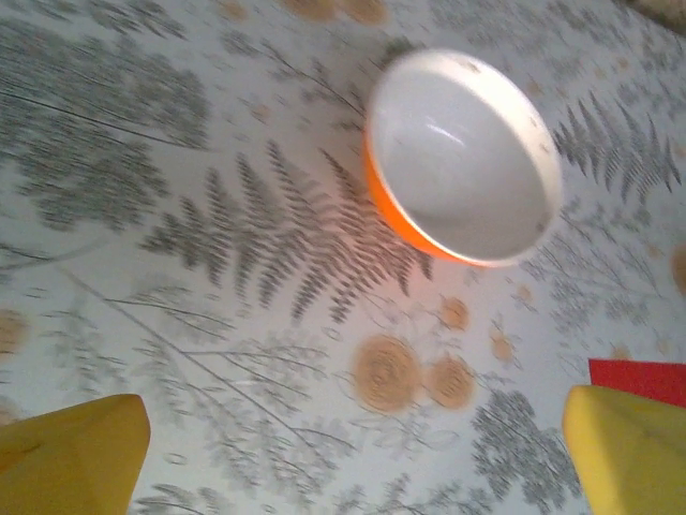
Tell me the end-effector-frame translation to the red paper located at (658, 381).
22.4 cm right, 13.9 cm down and 16.2 cm forward
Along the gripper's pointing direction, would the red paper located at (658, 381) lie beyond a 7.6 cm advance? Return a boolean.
true
